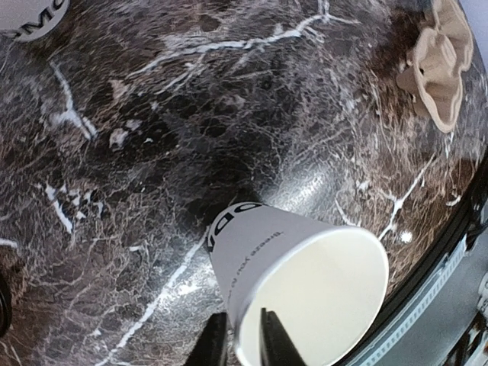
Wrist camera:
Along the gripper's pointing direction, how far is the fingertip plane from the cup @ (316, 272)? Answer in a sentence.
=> For the fingertips to be even with the cup @ (316, 272), the arm must advance 0.057 m.
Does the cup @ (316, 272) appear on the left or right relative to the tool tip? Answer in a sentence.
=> From the hand's current position, the cup @ (316, 272) is to the right.
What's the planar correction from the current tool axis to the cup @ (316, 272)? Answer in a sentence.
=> In the gripper's frame, pointing the fingers straight at the cup @ (316, 272) calls for a shift of 0.047 m to the right and 0.027 m down.
